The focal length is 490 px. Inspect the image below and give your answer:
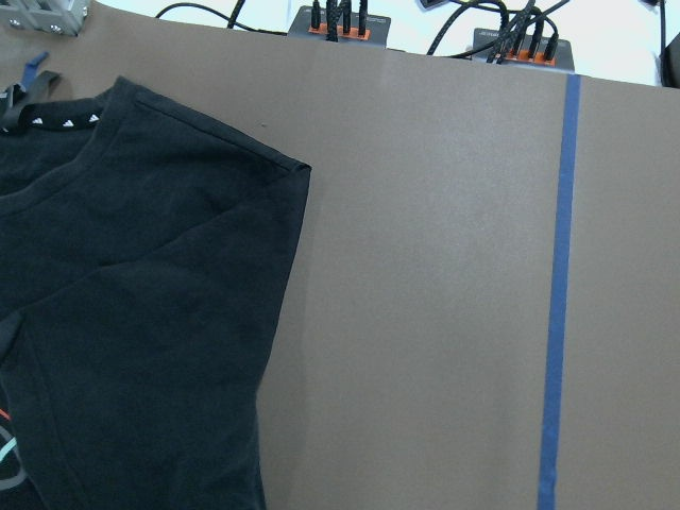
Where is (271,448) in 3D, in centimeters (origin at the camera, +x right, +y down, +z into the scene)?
(-4.1, 11.6, 29.1)

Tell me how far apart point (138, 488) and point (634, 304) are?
321mm

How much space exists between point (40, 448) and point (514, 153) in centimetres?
35.5

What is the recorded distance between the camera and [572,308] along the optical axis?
0.31 metres

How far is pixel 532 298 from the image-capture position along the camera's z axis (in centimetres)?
31.4

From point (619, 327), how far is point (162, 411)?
286 mm

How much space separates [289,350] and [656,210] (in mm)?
261

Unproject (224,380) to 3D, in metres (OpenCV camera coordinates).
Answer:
(-0.071, 0.078, 0.299)

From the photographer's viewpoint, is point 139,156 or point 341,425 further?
point 139,156

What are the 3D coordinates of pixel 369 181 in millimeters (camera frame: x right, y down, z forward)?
(19, -50, 341)

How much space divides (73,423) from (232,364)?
0.324ft

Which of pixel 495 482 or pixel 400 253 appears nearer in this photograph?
pixel 495 482

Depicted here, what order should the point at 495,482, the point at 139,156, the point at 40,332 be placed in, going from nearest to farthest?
the point at 495,482
the point at 40,332
the point at 139,156

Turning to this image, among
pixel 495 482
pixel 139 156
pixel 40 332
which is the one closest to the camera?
pixel 495 482

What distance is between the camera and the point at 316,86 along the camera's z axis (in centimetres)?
36.4

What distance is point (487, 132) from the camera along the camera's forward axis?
35.0 cm

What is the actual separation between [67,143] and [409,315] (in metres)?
0.27

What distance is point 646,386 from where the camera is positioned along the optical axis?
29.6cm

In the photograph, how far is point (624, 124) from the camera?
35.0 centimetres

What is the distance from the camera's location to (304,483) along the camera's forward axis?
284 millimetres

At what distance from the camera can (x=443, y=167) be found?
34.2cm

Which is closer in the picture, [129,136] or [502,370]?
[502,370]

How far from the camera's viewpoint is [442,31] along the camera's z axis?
1.356ft
